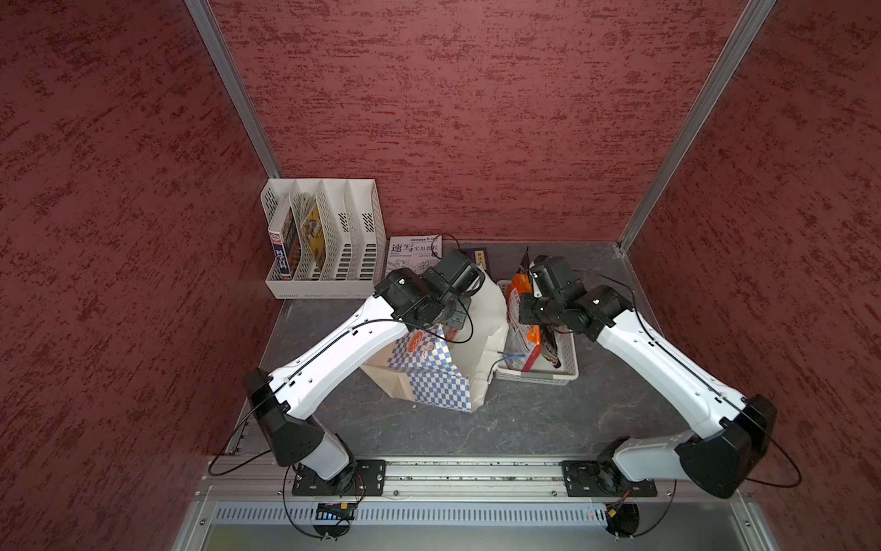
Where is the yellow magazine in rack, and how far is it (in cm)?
(311, 227), 100.9 cm
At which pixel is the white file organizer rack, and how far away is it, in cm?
(311, 221), 99.8 cm
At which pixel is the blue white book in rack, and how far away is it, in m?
(283, 229), 0.937 m
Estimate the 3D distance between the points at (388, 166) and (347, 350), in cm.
73.1
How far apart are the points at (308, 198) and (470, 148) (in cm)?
52.9
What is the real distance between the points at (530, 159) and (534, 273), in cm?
53.7
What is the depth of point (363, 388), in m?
0.89
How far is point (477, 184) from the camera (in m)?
1.08
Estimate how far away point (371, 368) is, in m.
0.80
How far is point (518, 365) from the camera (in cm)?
87.7
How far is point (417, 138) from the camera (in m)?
0.95
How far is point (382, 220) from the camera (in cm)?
114.9
